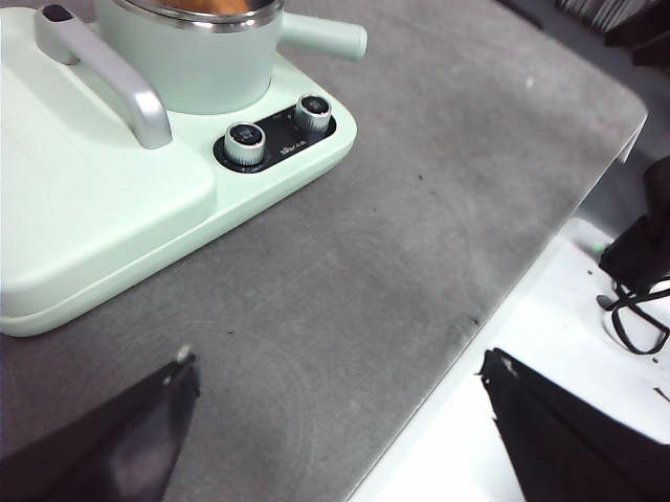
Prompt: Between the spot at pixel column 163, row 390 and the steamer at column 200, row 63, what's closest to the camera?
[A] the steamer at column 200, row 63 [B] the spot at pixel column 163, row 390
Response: [B] the spot at pixel column 163, row 390

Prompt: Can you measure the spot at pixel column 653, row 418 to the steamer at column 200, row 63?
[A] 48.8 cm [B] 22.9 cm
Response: [A] 48.8 cm

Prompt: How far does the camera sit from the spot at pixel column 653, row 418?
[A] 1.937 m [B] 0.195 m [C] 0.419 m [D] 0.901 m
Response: [C] 0.419 m

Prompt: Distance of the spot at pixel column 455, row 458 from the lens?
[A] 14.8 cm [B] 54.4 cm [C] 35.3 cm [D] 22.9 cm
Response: [C] 35.3 cm

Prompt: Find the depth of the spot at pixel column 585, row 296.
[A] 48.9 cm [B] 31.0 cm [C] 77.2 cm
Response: [A] 48.9 cm

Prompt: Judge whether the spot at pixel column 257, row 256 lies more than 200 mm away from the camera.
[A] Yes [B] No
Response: [A] Yes

